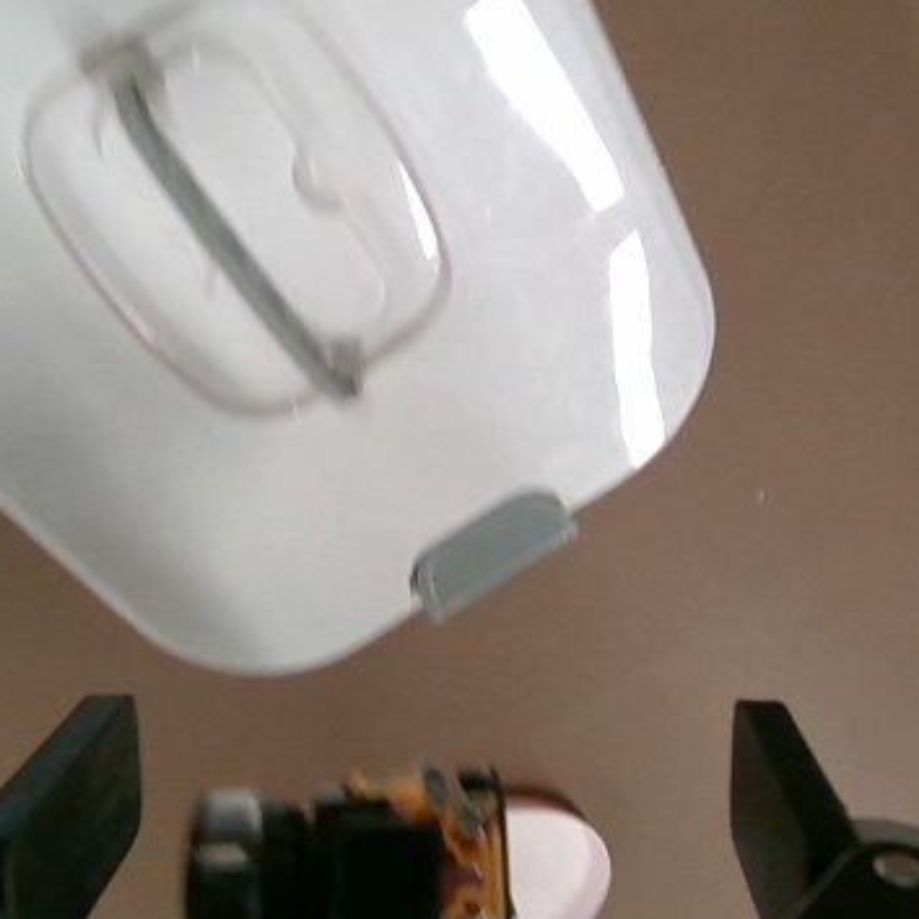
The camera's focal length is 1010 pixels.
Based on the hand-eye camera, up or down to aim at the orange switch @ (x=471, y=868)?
Down.
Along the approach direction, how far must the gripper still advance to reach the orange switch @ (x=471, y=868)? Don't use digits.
Nine centimetres.
